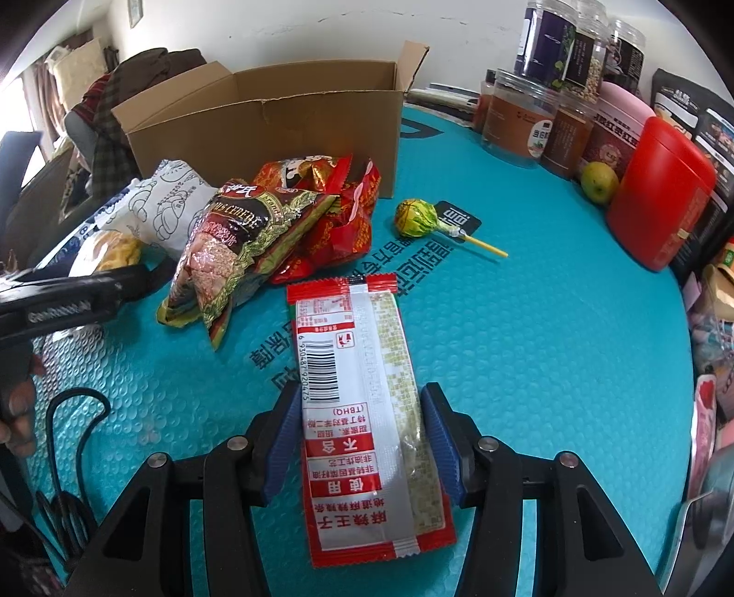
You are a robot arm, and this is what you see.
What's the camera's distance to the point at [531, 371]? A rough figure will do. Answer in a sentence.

The range from the camera to the point at [531, 371] is 13 cm.

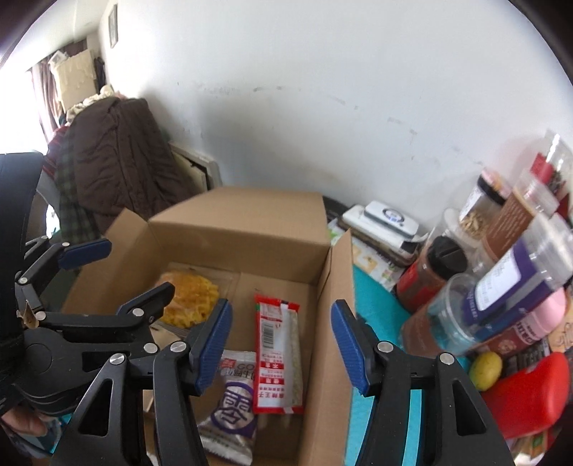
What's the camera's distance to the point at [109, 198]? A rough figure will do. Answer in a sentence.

The range from the camera to the point at [109, 198] is 48 cm.

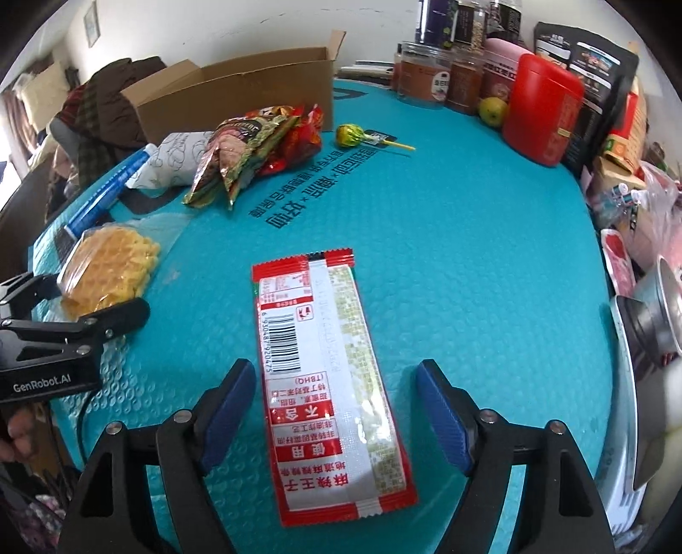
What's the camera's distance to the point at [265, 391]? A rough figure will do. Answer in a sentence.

The range from the camera to the point at [265, 391] is 11 cm.

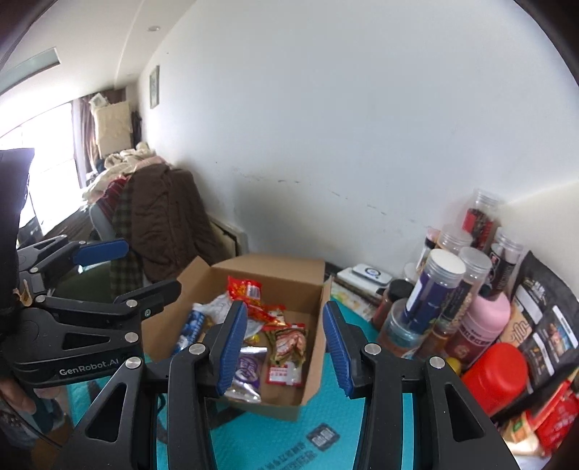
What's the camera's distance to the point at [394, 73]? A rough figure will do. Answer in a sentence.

The range from the camera to the point at [394, 73] is 31 cm.

